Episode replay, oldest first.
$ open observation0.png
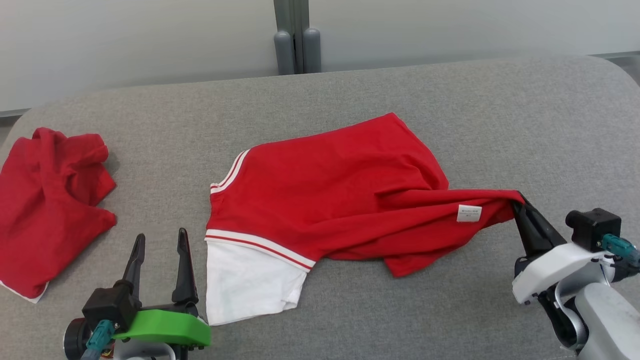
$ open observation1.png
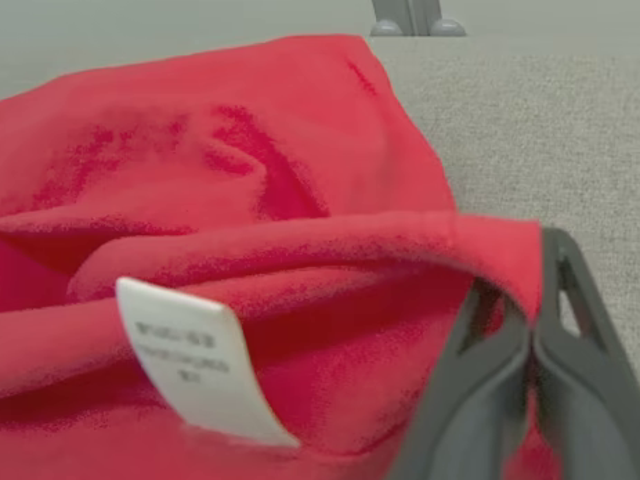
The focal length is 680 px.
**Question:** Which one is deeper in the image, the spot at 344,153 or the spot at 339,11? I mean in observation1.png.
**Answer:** the spot at 339,11

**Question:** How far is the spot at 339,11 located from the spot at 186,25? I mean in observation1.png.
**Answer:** 19.5 centimeters

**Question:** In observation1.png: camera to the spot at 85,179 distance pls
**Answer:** 26.0 centimeters

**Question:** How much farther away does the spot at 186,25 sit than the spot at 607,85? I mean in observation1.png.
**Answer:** 53.5 centimeters

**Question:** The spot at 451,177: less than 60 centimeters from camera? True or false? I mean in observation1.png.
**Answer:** true

